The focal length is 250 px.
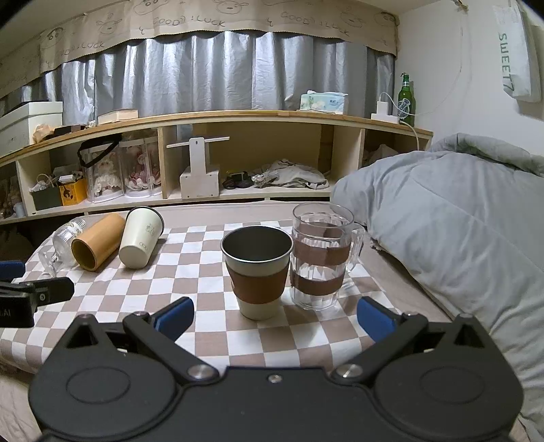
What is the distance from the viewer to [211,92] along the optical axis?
37.29 inches

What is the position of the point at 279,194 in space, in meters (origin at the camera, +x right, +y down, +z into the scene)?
(0.008, -0.148, 0.889)

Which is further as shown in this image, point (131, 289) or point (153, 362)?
point (131, 289)

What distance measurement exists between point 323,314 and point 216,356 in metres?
0.154

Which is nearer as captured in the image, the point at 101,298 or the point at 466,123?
the point at 101,298

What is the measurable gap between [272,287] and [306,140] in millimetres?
925

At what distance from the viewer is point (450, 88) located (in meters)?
0.702

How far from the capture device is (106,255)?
15.98 inches

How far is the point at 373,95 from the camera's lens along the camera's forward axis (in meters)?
1.072

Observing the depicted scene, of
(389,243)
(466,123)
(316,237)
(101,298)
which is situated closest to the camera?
(316,237)

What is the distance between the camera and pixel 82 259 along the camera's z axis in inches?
15.20

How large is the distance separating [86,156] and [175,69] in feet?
1.748

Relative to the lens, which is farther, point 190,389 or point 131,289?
point 131,289

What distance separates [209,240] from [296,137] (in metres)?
0.739

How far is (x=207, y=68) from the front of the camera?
89.1cm

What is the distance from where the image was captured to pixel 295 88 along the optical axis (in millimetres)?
1008

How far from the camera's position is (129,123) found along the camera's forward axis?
2.181ft

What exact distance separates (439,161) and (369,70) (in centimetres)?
74.2

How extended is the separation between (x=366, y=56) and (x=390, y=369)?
133.2 centimetres

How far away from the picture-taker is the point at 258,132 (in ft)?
3.304

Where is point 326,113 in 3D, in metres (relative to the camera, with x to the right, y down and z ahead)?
(0.173, -0.433, 0.807)

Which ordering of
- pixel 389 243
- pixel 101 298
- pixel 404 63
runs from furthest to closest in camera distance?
pixel 404 63, pixel 389 243, pixel 101 298

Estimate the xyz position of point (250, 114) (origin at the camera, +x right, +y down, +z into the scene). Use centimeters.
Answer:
(-8.6, -38.5, 73.4)
